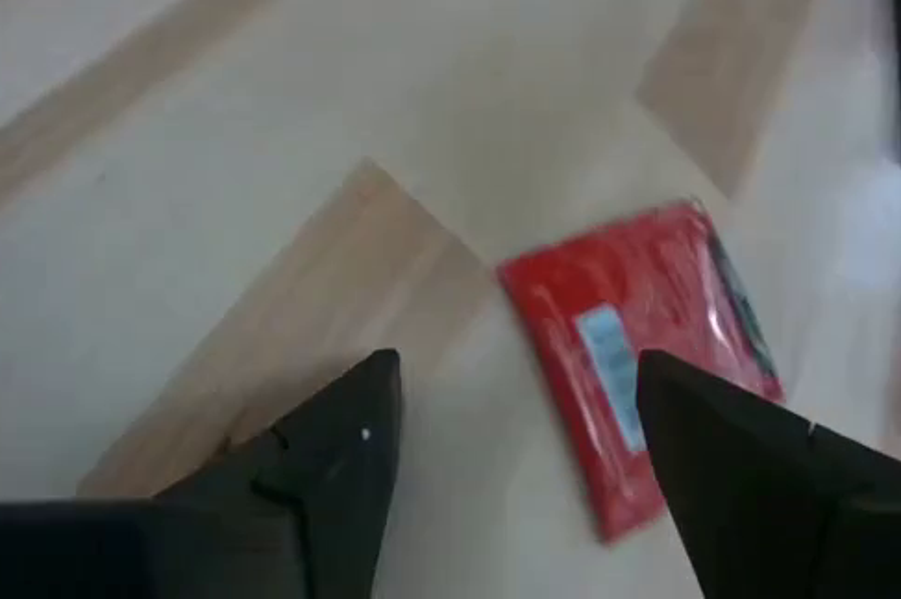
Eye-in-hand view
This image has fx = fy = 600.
Prompt: Please say distance from gripper finger tip until the red sachet @ x=628, y=291. I need it in centimetres. Number only.
Response: 4.5

